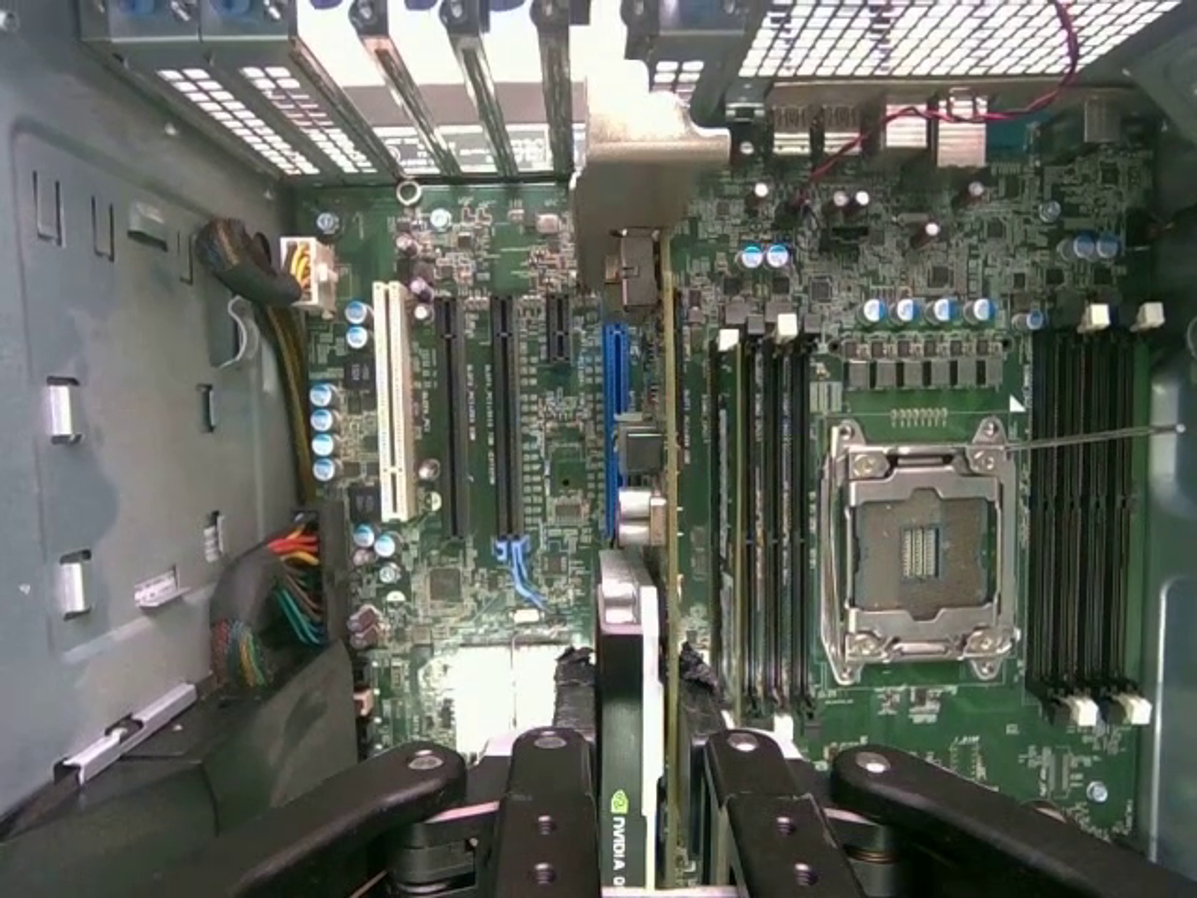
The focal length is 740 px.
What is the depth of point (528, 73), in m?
0.19
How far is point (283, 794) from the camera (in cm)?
20.3
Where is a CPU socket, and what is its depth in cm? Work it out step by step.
Pixel: (917, 519)
Edges: (917, 445), (919, 660)
Apparent size = sqrt((919 - 917)**2 + (660 - 445)**2) = 215 px
Physical size ~ 8.3 cm
Distance = focal length * physical size / apparent size = 740 * 8.3 / 215 = 28.6 cm
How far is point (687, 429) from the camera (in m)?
0.28
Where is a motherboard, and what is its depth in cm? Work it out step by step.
Pixel: (908, 579)
Edges: (348, 514), (1141, 484)
Apparent size = sqrt((1141 - 348)**2 + (514 - 484)**2) = 794 px
Physical size ~ 30.3 cm
Distance = focal length * physical size / apparent size = 740 * 30.3 / 794 = 28.2 cm
